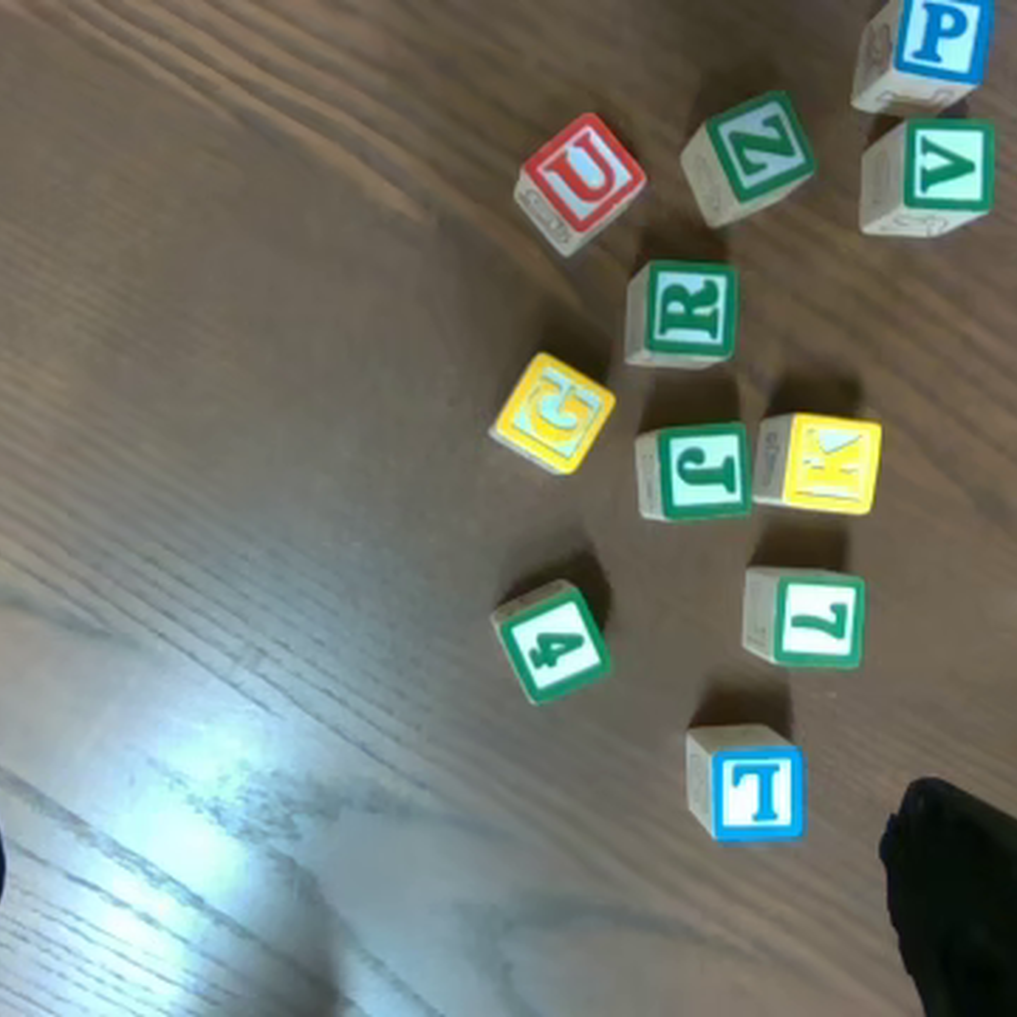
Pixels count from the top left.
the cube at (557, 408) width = 29mm.
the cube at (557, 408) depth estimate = 300mm.
